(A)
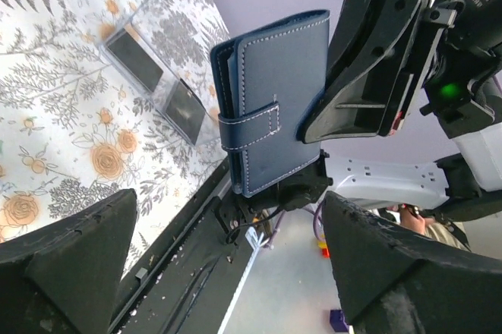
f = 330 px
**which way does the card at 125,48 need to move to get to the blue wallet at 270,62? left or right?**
Right

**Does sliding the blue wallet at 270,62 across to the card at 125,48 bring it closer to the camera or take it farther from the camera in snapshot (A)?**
Farther

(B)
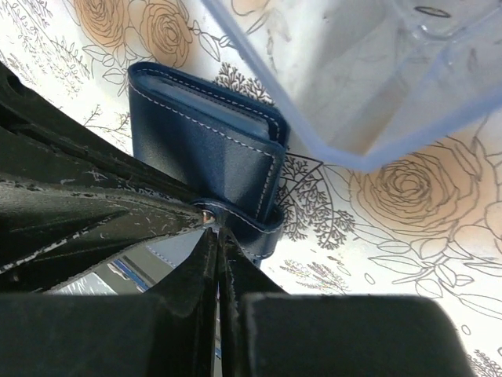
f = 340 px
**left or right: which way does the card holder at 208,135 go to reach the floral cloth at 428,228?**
Right

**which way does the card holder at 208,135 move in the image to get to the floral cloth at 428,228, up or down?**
Down

